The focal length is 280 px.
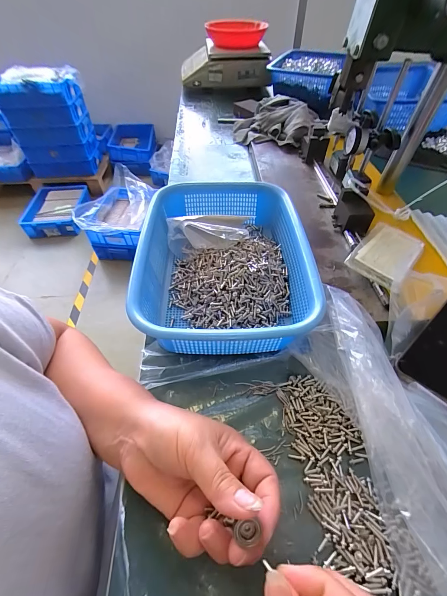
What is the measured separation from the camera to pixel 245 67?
964 millimetres

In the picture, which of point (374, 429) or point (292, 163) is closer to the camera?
point (374, 429)

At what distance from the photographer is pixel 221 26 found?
0.939 m

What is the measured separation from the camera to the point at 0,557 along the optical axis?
0.491 feet

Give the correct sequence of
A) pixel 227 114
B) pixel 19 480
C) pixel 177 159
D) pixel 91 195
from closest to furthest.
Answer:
pixel 19 480
pixel 177 159
pixel 227 114
pixel 91 195

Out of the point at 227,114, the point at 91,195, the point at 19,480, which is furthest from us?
the point at 91,195

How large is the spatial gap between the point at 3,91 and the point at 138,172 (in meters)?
0.883

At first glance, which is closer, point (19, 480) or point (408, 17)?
point (19, 480)

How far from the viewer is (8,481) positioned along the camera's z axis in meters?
0.165

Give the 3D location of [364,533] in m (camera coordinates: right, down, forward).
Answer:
(0.111, 0.186, 0.220)

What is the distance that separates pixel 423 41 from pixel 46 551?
2.007ft

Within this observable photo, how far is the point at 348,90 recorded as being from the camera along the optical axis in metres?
0.402

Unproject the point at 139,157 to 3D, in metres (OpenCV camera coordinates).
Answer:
(-0.655, -1.100, 2.181)

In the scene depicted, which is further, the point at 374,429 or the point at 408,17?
the point at 408,17

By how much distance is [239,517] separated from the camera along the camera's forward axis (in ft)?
0.567

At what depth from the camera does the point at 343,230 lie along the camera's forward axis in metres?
0.441

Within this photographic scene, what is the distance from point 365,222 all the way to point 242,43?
89.4cm

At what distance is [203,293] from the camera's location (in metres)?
0.359

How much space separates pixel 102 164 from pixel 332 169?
82.80 inches

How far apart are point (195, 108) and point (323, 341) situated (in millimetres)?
940

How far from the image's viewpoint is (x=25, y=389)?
0.213 metres

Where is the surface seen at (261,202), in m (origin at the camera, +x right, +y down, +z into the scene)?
(0.063, -0.157, 0.459)

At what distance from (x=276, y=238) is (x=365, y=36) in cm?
25.9
